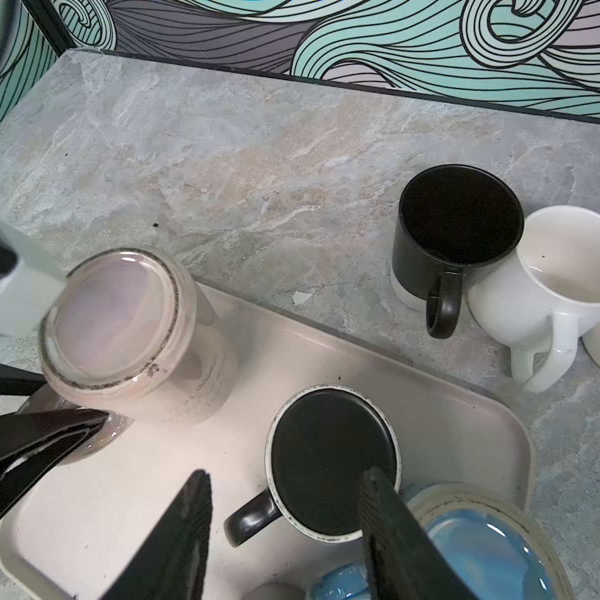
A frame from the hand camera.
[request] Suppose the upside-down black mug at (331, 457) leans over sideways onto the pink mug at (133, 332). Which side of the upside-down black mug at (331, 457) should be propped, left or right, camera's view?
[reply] left
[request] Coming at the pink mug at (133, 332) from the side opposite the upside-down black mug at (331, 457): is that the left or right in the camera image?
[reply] left
